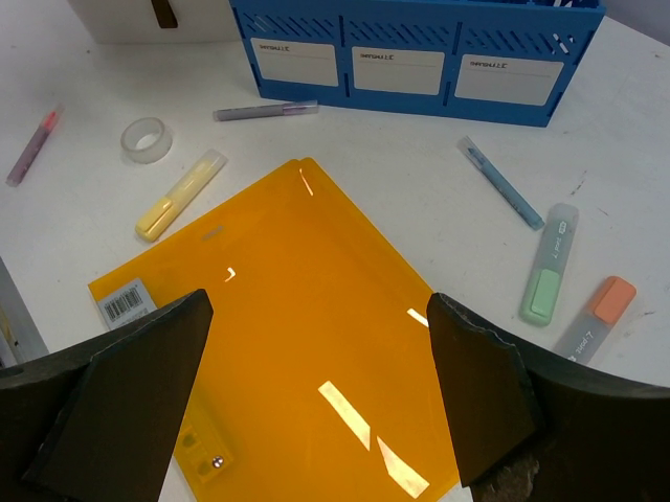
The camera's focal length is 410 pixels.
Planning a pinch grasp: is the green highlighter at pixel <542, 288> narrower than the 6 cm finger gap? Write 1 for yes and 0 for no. 1
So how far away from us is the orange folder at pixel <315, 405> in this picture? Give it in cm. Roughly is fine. Estimated at 32 cm.
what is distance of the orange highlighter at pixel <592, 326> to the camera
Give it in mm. It's about 325 mm away.
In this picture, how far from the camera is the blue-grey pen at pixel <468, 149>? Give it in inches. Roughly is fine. It's 16 in away.
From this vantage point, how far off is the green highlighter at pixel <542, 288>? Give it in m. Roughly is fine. The depth is 0.33 m.
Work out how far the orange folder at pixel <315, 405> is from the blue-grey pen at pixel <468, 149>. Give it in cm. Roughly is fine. That's roughly 29 cm.
